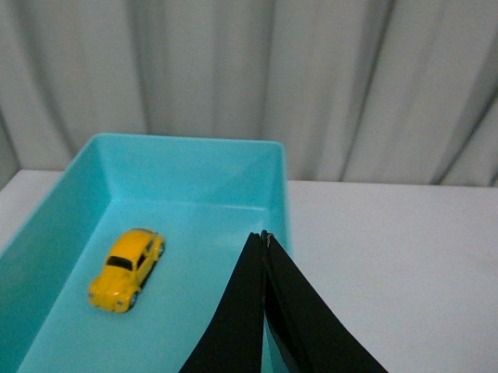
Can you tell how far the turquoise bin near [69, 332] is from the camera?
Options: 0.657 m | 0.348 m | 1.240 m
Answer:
0.348 m
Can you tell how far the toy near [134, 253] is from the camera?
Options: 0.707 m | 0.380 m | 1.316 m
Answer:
0.380 m
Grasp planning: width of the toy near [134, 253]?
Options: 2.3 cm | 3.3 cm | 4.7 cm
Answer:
4.7 cm
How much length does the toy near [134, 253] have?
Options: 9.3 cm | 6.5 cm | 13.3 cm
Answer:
9.3 cm
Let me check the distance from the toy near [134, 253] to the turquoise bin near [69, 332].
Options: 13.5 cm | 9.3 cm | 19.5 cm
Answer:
9.3 cm
